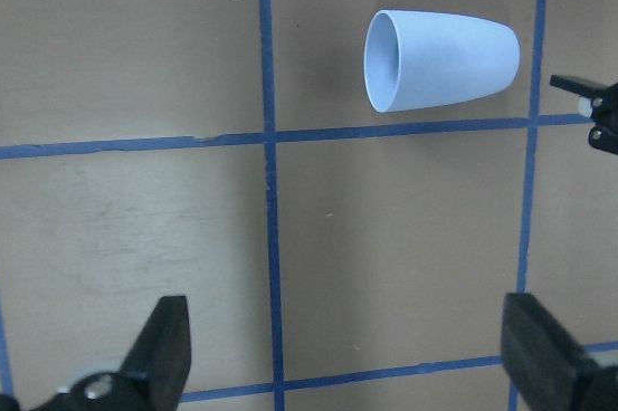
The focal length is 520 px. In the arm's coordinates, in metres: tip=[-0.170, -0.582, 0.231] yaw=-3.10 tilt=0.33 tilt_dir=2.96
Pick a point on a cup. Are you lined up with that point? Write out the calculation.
Cup: at (426, 58)
Spot straight below the gripper: (216, 137)
Gap right in the picture: about 0.151 m
Gap up in the picture: about 0.059 m
Picture right, in the arm's axes = (cos(yaw), sin(yaw)) = (cos(-3.10), sin(-3.10)) = (-0.999, -0.042)
Picture up, in the arm's axes = (-sin(yaw), cos(yaw)) = (0.042, -0.999)
Move = gap right * picture right + gap up * picture up = 0.151 * (-0.999, -0.042) + 0.059 * (0.042, -0.999) = (-0.148, -0.065) m
Target = tip + move = (-0.170, -0.582) + (-0.148, -0.065) = (-0.318, -0.647) m
Distance to move = sqrt((-0.148)^2 + (-0.065)^2) = 0.162 m
Lined up (within 0.02 m)? 0.162 >= 0.02, so no
